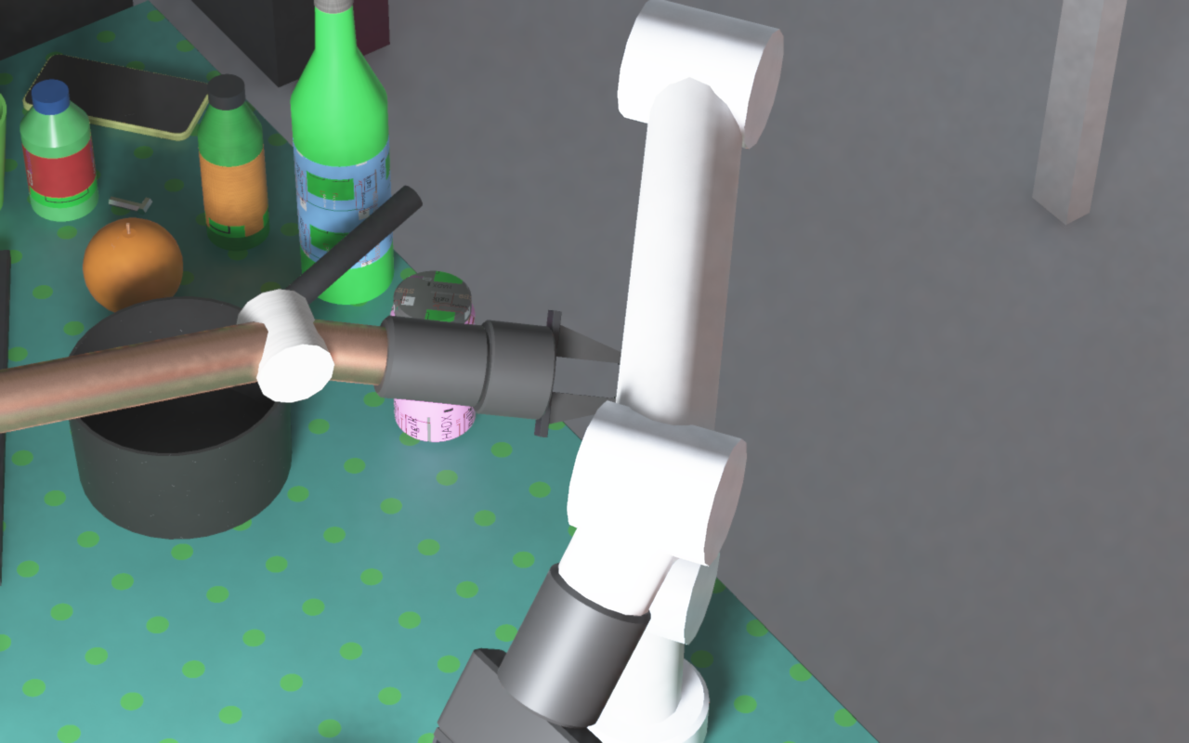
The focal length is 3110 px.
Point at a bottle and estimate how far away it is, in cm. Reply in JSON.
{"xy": [232, 168], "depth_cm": 251.6}
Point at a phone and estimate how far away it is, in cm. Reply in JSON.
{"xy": [128, 97], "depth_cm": 270.4}
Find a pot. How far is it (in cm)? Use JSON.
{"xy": [202, 420], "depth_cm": 243.8}
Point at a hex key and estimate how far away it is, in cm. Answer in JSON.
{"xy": [131, 204], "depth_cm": 260.9}
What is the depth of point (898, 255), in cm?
393.0
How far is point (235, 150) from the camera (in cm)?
250.4
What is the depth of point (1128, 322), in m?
3.85
